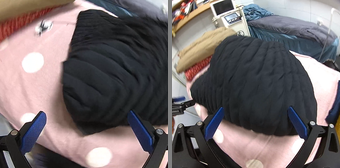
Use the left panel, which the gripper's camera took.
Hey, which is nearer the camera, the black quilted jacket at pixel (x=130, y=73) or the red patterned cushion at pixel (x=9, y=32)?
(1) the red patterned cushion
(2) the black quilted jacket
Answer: (2)
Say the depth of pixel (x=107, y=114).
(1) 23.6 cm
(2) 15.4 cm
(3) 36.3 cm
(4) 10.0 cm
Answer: (2)
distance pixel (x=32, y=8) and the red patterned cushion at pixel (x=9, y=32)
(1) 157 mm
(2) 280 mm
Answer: (1)
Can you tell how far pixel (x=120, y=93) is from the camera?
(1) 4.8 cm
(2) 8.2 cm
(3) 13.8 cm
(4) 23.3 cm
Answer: (3)
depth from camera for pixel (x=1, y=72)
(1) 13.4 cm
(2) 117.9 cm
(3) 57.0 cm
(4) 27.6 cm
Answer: (4)
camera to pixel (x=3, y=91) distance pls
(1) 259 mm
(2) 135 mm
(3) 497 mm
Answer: (1)
